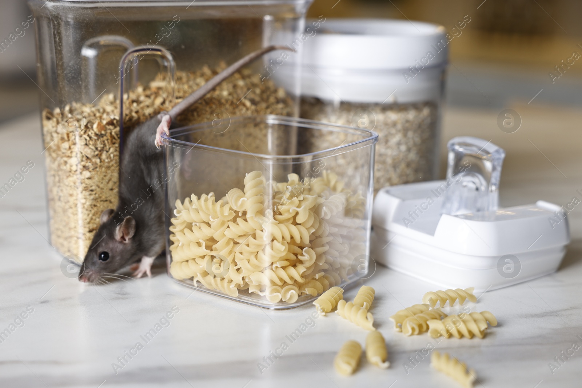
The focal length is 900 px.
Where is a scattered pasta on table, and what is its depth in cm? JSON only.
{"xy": [449, 296], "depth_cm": 51.3}
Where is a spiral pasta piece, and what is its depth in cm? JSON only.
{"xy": [462, 325], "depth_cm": 48.1}
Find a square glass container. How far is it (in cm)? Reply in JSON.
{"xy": [269, 207], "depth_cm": 49.2}
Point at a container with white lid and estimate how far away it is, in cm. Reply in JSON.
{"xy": [378, 88], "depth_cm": 62.9}
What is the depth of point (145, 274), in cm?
56.0
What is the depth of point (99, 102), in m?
0.546
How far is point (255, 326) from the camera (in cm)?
49.0
